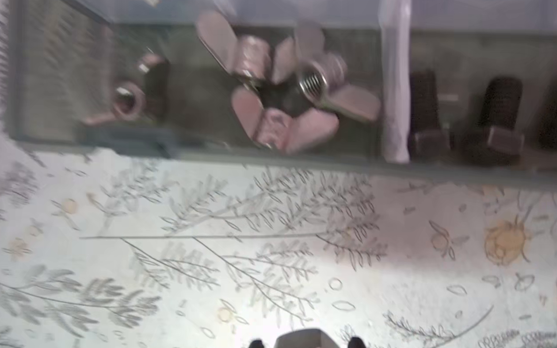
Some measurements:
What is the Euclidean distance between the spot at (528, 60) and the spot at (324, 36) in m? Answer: 0.094 m
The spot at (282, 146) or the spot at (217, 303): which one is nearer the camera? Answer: The spot at (282, 146)
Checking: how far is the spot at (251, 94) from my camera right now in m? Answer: 0.148 m
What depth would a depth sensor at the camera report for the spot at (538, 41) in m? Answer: 0.127 m
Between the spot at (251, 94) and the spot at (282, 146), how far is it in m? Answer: 0.030 m
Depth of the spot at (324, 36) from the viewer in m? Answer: 0.140 m
